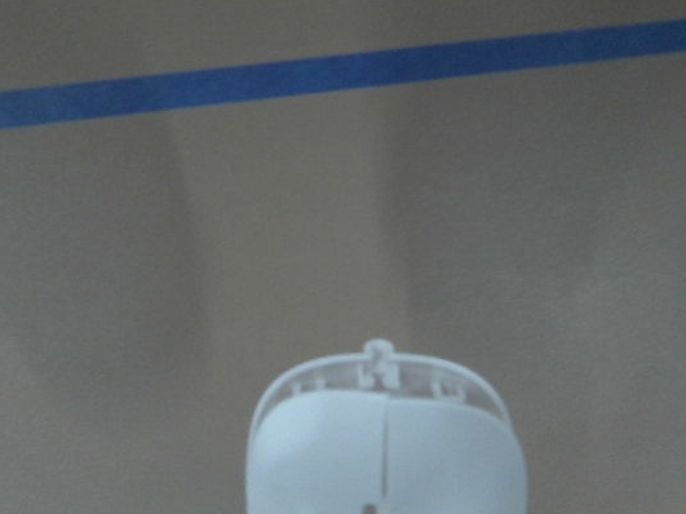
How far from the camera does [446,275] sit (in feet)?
0.69

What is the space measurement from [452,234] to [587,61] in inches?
2.69

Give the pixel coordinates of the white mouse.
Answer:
(385, 464)

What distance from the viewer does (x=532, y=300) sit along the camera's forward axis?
222mm

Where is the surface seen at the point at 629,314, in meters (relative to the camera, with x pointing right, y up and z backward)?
(0.109, -0.022, -0.231)

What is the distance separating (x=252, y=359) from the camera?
21.4 cm

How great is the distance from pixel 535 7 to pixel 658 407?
0.17m

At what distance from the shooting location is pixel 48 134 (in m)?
0.17

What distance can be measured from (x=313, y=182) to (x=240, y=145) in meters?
0.03

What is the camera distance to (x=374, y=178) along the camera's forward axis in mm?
192

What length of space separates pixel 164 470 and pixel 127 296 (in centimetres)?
7.6

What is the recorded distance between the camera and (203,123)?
175mm

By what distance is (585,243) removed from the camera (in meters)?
0.22

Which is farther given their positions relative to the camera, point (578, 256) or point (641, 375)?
point (641, 375)

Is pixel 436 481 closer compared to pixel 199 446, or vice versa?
pixel 436 481

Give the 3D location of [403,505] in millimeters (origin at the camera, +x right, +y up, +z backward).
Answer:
(16, -64, -157)

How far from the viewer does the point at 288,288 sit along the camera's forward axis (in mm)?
203

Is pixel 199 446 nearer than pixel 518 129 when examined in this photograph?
No
